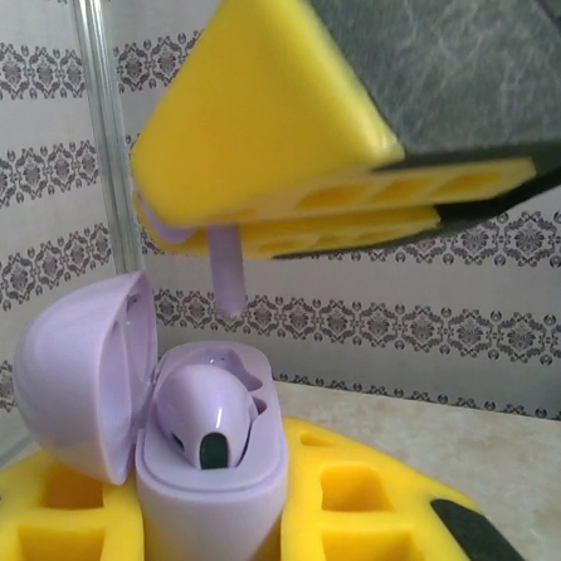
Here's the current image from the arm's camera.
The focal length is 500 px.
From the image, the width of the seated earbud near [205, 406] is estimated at 1.4 cm.
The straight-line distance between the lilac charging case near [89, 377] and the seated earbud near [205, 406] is 1.6 cm.
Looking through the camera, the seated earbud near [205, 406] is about 6.5 cm away.
